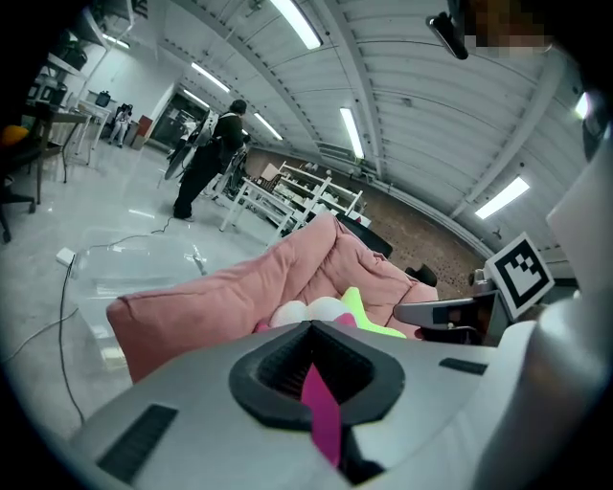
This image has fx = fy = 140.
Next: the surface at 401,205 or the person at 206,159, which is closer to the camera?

the person at 206,159

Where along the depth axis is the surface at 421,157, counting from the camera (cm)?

The camera is 193.2 cm from the surface at 421,157.

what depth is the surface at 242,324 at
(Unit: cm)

Approximately 25.4 cm.

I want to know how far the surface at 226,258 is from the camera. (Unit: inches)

54.2 in from the camera.

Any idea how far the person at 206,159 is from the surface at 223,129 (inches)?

14.1 in or so.

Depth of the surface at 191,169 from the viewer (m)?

Close to 1.191 m.

